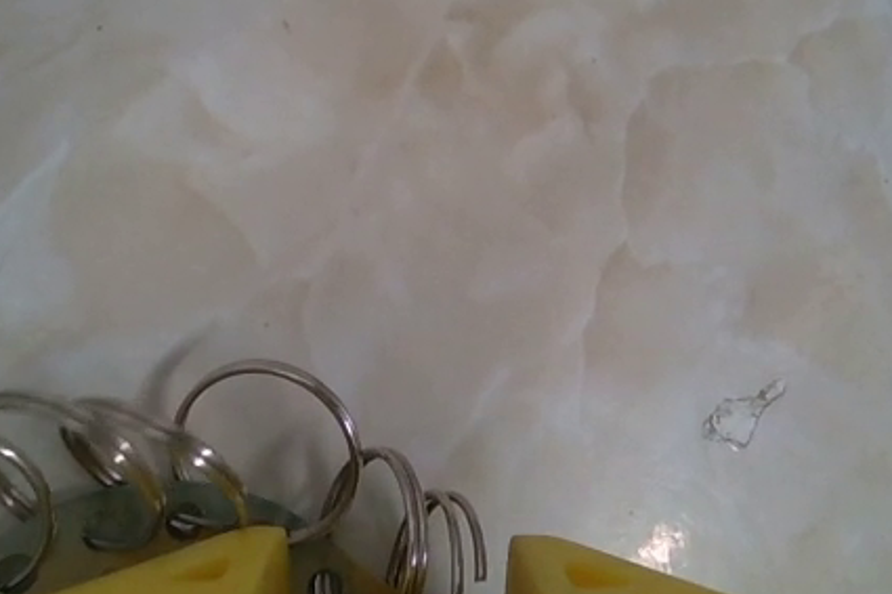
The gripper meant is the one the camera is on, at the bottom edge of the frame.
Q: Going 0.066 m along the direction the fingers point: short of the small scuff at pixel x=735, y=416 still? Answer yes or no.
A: no
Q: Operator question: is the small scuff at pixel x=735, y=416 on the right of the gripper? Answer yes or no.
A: yes
